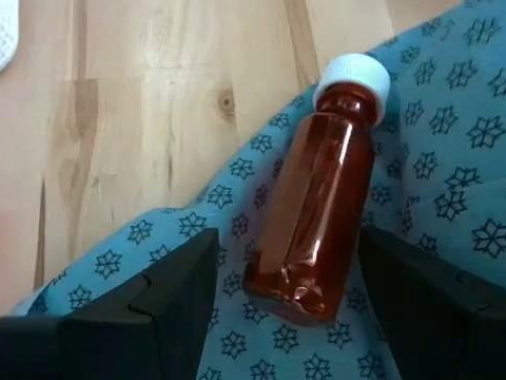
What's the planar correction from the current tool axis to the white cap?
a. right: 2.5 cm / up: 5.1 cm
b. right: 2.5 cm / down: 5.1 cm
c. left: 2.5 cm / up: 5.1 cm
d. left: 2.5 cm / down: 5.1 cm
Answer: a. right: 2.5 cm / up: 5.1 cm
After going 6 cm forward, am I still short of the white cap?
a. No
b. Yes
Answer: a. No
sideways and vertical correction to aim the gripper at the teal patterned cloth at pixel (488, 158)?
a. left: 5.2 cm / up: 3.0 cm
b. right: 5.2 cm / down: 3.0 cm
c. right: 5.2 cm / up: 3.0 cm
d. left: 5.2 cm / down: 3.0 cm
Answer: c. right: 5.2 cm / up: 3.0 cm
